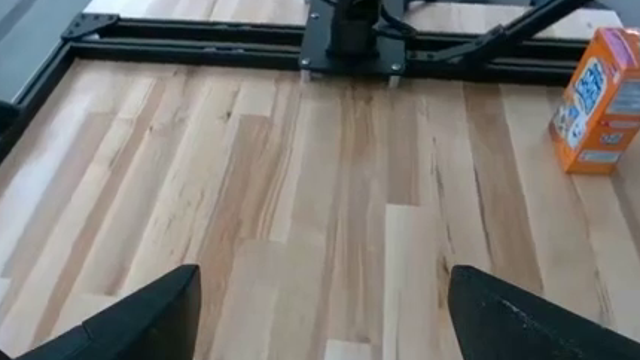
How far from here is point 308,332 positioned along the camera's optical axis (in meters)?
0.380

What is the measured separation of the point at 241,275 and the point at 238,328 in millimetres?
49

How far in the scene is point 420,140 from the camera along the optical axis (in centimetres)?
53.4

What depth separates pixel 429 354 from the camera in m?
0.371

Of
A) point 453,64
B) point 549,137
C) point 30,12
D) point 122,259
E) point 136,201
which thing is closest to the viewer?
point 122,259

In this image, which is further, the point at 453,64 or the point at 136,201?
the point at 453,64

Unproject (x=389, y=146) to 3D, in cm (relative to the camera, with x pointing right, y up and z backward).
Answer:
(7.3, 3.5, -52.6)

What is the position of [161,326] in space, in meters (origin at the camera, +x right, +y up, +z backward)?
(-0.027, -0.025, -0.078)

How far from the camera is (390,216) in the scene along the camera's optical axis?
46.2 cm

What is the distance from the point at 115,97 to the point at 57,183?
144mm

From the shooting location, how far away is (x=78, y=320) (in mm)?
379

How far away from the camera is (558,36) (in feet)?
2.177

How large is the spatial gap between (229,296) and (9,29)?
101.60 inches

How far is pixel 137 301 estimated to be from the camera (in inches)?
3.22

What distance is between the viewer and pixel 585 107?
1.556 feet

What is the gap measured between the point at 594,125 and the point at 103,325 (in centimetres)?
48.2

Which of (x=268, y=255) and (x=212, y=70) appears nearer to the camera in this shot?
(x=268, y=255)

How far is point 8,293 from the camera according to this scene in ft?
1.292

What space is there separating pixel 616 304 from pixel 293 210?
0.933ft

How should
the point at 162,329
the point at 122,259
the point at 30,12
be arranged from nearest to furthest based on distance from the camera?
the point at 162,329 < the point at 122,259 < the point at 30,12

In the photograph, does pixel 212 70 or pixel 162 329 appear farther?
pixel 212 70

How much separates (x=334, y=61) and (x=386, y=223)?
229mm

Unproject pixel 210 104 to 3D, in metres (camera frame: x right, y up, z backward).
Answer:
(-0.131, 0.088, -0.568)
